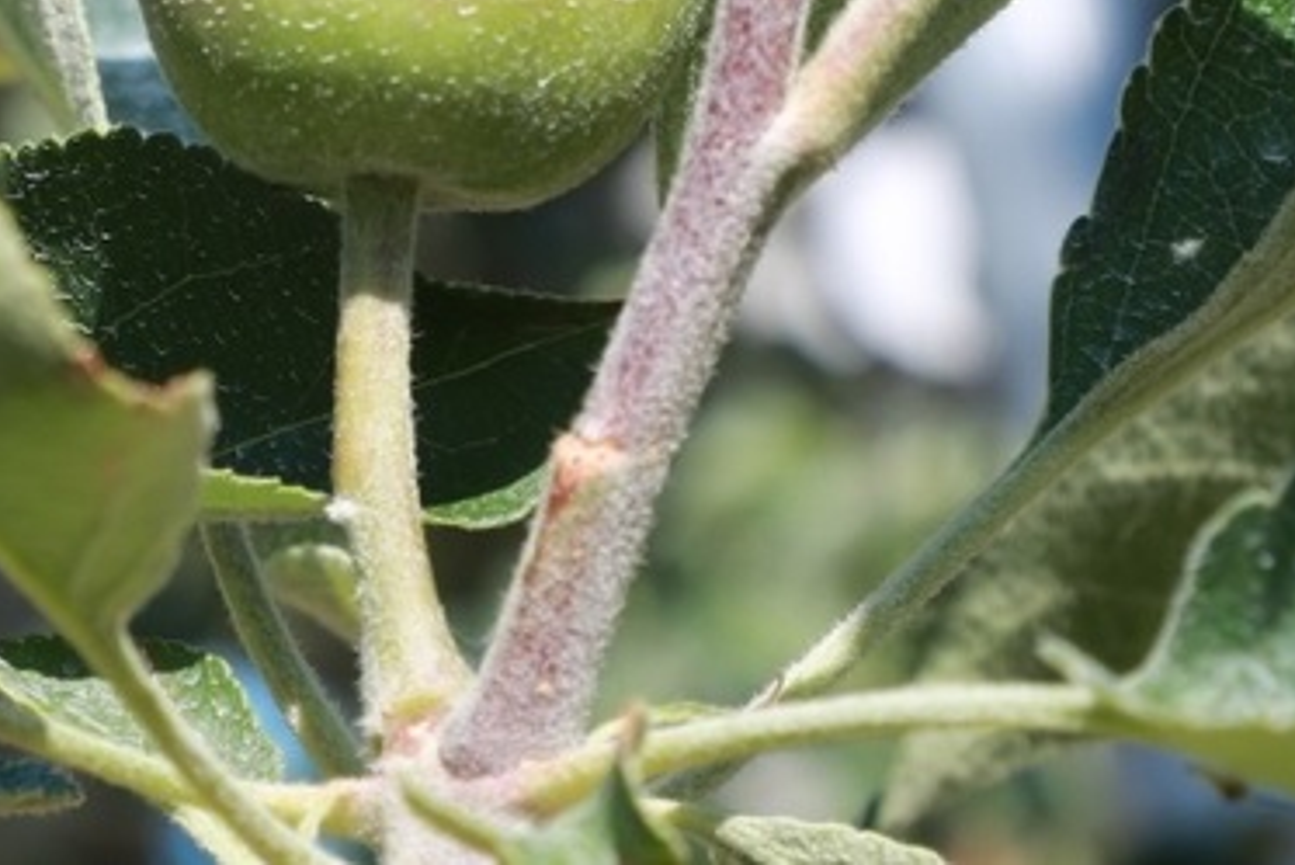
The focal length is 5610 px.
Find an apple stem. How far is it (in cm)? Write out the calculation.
Pixel: (383, 470)
Opposite edges: (362, 178), (404, 741)
Size in the image = √((404 - 362)² + (741 - 178)²) = 565 px
Real size ≈ 2.4 cm
Depth = focal length × real size / size in the image = 5610 × 2.4 / 565 = 23.8 cm
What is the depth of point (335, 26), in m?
0.244
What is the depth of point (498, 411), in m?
0.272
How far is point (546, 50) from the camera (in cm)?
24.5
